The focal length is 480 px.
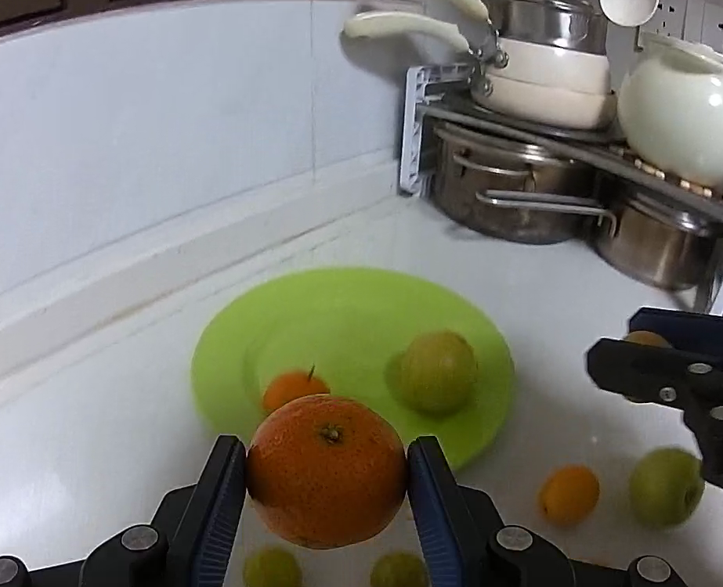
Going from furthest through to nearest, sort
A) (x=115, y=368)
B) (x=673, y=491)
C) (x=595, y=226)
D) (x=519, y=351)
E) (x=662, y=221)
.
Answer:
(x=595, y=226) > (x=662, y=221) > (x=519, y=351) > (x=115, y=368) > (x=673, y=491)

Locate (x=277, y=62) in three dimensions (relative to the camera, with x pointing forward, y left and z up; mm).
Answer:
(410, 75, 219)

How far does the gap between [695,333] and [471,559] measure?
14.2cm

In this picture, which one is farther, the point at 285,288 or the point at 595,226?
the point at 595,226

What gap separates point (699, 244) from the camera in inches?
16.56

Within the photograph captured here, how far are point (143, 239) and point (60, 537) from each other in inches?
10.10

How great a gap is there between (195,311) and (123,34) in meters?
0.239

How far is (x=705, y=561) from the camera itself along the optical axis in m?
0.204

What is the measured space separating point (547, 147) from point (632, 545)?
36.5 cm

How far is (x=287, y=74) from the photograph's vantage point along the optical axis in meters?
0.426

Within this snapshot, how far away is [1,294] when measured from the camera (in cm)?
29.6

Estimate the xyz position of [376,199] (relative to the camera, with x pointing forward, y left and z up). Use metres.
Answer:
(0.581, -0.019, 0.116)

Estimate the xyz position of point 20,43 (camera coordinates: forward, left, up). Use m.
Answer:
(0.236, 0.229, 0.179)

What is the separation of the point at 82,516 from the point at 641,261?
0.547 m

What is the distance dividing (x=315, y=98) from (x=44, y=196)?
28.1cm

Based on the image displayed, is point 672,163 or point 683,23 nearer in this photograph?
point 672,163

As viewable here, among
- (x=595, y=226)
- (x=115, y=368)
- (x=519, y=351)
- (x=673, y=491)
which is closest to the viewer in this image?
(x=673, y=491)

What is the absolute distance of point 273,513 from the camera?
101 millimetres

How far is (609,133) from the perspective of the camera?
44.4cm

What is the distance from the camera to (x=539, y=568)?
0.203 feet

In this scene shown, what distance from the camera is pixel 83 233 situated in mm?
338

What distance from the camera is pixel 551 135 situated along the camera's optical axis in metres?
0.438

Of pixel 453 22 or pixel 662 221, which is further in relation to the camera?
pixel 453 22
